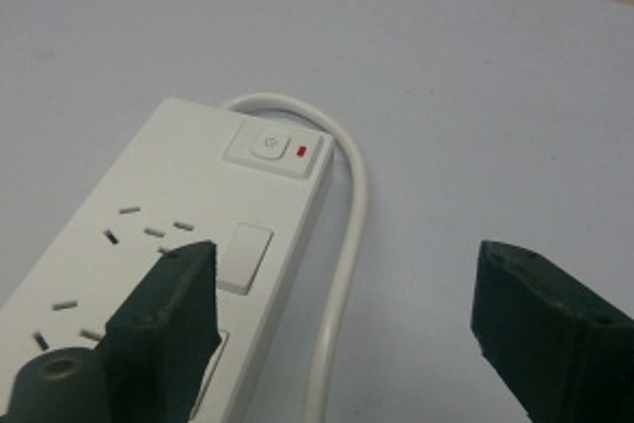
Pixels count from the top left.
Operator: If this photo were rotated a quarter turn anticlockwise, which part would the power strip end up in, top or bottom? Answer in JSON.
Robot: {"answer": "bottom"}
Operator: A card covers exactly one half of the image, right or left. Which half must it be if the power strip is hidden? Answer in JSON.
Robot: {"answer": "left"}
